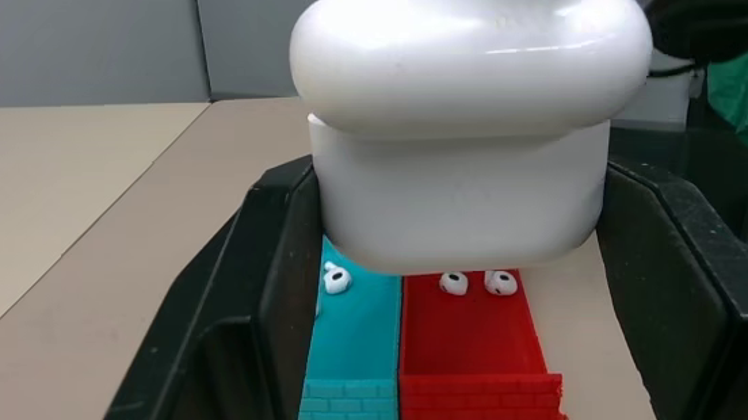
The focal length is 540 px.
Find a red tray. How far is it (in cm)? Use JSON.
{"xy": [451, 384], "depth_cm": 23.4}
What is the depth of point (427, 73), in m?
0.072
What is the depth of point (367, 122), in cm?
7.6
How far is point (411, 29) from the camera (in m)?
0.073
